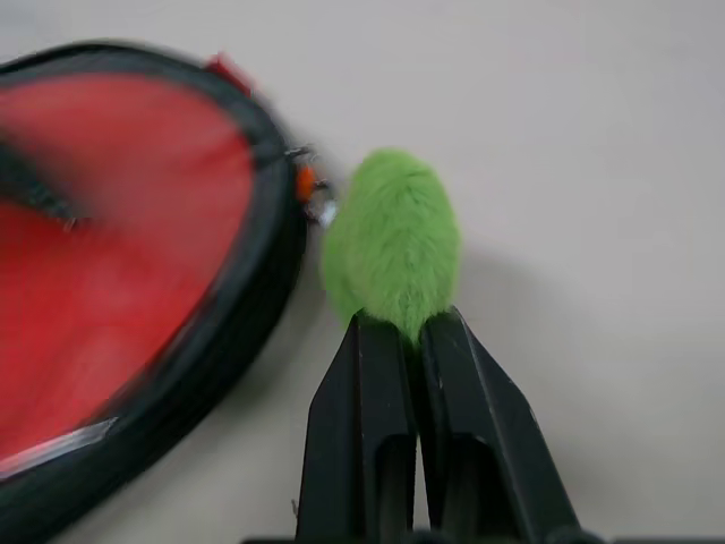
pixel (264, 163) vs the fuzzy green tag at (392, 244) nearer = The fuzzy green tag at (392, 244).
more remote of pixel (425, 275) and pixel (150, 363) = Pixel (150, 363).
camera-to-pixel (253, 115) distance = 180 millimetres.
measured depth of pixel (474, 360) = 71 millimetres.
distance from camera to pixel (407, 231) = 85 millimetres.
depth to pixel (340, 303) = 103 millimetres.
